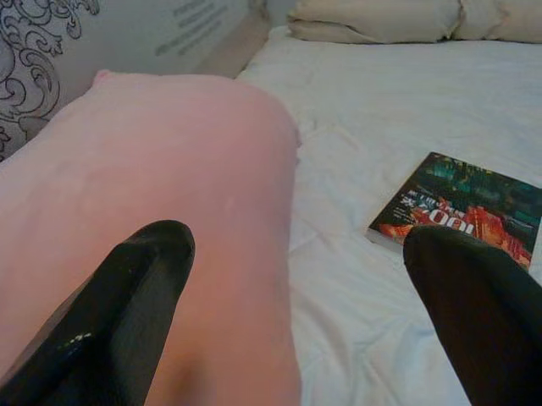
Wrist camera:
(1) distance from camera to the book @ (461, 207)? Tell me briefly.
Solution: The z-distance from the camera to the book @ (461, 207) is 40cm.
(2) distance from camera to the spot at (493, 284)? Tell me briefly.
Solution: The z-distance from the camera to the spot at (493, 284) is 7cm.
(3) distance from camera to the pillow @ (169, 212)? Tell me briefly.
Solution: The z-distance from the camera to the pillow @ (169, 212) is 20cm.
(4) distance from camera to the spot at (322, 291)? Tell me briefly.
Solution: The z-distance from the camera to the spot at (322, 291) is 32cm.
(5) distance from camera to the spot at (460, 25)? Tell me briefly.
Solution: The z-distance from the camera to the spot at (460, 25) is 101cm.
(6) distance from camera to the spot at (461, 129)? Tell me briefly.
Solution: The z-distance from the camera to the spot at (461, 129) is 58cm.
